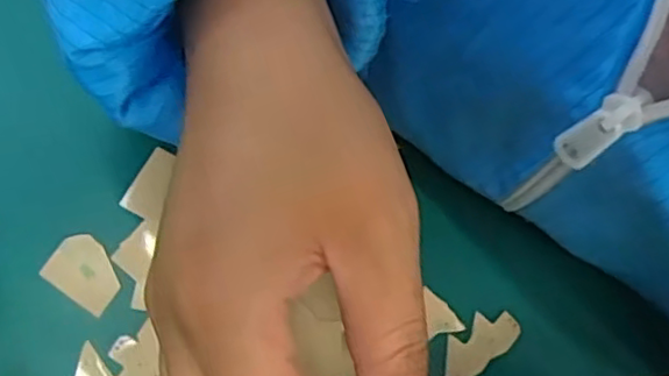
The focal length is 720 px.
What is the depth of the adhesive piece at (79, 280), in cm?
28.0
